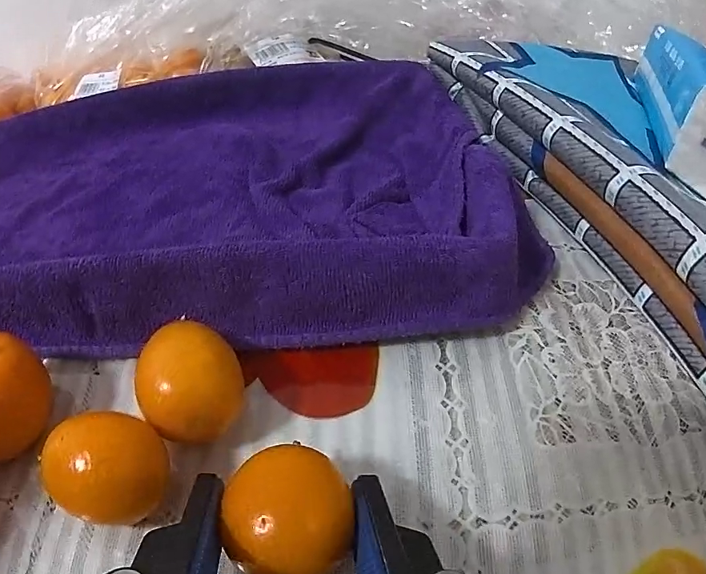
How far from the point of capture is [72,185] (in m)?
0.258

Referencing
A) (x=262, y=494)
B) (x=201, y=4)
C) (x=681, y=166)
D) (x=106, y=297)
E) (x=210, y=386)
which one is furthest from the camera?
(x=201, y=4)

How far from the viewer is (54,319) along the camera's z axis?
150 mm

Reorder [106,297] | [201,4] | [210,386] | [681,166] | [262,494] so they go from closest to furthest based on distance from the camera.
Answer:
[262,494] < [210,386] < [106,297] < [681,166] < [201,4]

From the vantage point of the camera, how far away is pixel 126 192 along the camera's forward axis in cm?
24.3

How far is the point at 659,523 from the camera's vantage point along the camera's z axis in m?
0.111

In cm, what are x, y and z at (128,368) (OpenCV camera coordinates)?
(-7.8, 2.7, 15.8)

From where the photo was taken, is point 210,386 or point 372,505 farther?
point 210,386

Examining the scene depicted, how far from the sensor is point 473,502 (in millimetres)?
121

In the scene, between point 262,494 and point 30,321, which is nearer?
point 262,494

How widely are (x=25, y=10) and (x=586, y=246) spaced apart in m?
0.547

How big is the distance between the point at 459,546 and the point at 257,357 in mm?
89

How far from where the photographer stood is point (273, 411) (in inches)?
5.71

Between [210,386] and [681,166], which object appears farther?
[681,166]

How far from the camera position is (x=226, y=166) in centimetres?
25.6

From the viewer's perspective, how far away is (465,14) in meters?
0.366

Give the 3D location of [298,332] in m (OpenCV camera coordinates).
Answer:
(-0.017, 0.014, 0.155)

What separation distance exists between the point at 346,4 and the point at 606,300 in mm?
318

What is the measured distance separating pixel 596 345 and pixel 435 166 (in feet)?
0.340

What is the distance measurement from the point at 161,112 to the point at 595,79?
29.0 centimetres

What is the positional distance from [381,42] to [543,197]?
0.192 meters

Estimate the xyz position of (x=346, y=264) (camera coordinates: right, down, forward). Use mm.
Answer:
(-2, -7, 146)

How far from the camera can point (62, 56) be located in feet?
1.243
